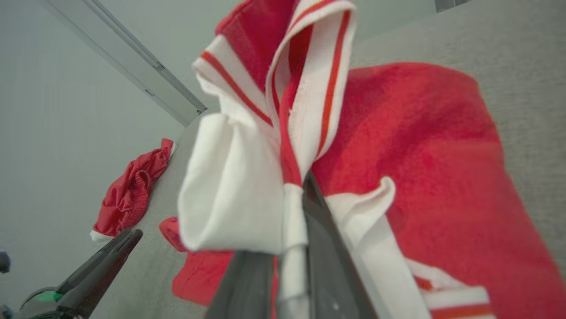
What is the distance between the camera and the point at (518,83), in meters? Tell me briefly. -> Looking through the camera, the point at (518,83) is about 0.139 meters away.
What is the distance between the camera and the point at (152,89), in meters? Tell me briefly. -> Looking through the camera, the point at (152,89) is about 0.936 meters away.
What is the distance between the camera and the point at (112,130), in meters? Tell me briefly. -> Looking through the camera, the point at (112,130) is about 0.804 meters away.
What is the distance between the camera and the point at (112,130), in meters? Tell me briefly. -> Looking through the camera, the point at (112,130) is about 0.806 meters away.
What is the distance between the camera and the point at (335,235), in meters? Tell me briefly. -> Looking through the camera, the point at (335,235) is about 0.067 meters away.
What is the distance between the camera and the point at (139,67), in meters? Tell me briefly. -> Looking through the camera, the point at (139,67) is about 0.901 meters away.
